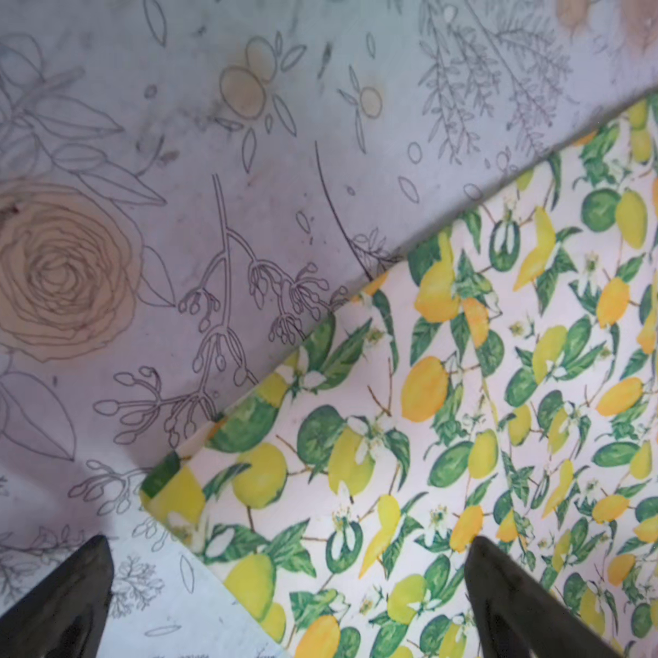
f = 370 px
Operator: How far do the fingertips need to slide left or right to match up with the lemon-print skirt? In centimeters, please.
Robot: 10.9 right
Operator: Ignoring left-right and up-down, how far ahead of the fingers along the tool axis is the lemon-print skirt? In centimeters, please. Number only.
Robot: 8.2
